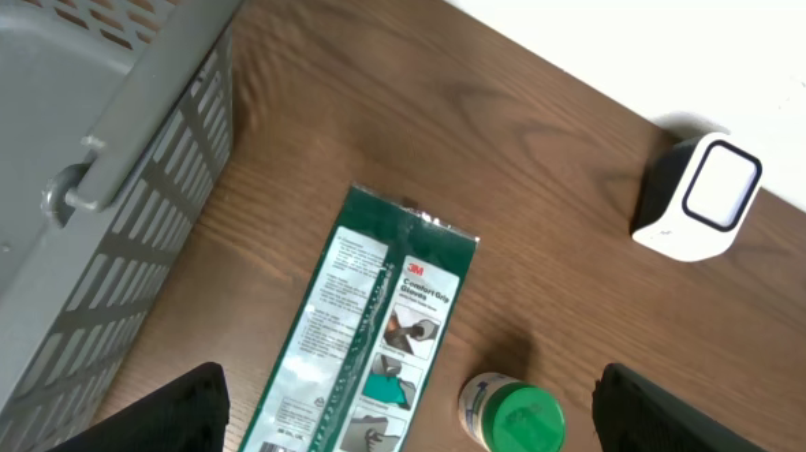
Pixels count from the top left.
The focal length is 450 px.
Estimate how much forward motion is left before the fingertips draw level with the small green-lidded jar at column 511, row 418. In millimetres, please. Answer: Roughly 184 mm.
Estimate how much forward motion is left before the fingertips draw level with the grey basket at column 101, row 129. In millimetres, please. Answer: Roughly 65 mm.
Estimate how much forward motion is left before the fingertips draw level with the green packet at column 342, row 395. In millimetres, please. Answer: Roughly 216 mm.
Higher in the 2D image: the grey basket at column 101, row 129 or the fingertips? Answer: The grey basket at column 101, row 129.
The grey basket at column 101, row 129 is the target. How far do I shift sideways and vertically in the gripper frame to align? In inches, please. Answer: Left: 3.7 in, then up: 1.6 in.
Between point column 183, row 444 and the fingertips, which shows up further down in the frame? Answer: Point column 183, row 444.
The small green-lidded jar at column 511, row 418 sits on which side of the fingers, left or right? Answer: Right.
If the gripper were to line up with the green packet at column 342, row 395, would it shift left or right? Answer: Left.
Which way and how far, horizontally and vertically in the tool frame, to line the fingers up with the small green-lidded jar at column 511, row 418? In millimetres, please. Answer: Right: 82 mm, then down: 222 mm.
